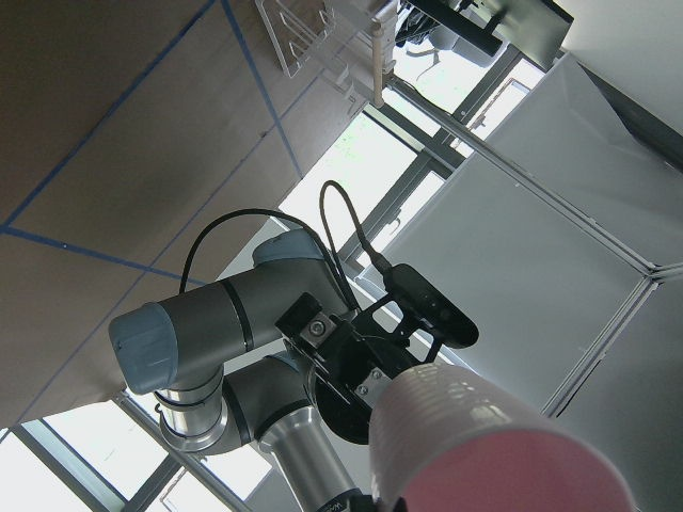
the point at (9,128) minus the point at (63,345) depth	-406 millimetres
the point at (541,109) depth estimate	2841 millimetres
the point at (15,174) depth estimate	553 millimetres
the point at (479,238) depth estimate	2640 millimetres
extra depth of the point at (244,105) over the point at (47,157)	295 millimetres
